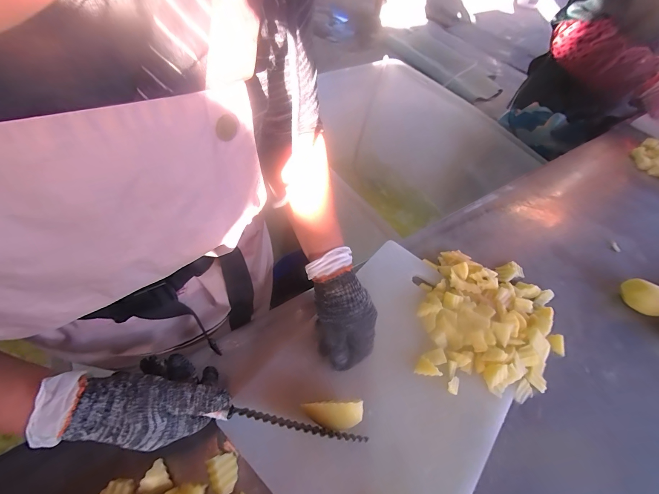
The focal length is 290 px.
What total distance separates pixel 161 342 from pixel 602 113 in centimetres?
121.9

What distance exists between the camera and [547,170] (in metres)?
0.68

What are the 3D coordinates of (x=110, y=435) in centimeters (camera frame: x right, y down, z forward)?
(-17.9, 15.4, 24.0)

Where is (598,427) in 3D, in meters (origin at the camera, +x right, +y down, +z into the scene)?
(0.334, 0.224, 0.363)

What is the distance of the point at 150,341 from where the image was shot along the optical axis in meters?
0.34

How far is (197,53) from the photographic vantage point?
0.15 metres

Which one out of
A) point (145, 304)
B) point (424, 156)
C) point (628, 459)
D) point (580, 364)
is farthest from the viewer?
point (424, 156)

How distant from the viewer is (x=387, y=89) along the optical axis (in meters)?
1.30

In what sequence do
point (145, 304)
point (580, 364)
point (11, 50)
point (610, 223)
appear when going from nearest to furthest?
point (11, 50) → point (145, 304) → point (580, 364) → point (610, 223)

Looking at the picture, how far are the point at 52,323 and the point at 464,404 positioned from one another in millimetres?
404

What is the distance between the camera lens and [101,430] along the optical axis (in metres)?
0.24

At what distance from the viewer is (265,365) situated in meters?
0.37

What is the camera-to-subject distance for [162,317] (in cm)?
31.0

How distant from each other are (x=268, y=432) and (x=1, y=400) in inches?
8.87

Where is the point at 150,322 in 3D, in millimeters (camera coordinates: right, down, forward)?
(-187, 79, 306)

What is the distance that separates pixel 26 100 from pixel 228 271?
0.21 metres

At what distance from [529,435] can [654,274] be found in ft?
1.25

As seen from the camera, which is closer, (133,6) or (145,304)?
(133,6)

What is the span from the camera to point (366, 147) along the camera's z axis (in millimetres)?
1418

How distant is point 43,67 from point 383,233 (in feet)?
2.17

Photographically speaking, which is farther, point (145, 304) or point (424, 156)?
point (424, 156)

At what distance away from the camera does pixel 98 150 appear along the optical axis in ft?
0.48

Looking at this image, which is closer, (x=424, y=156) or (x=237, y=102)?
(x=237, y=102)
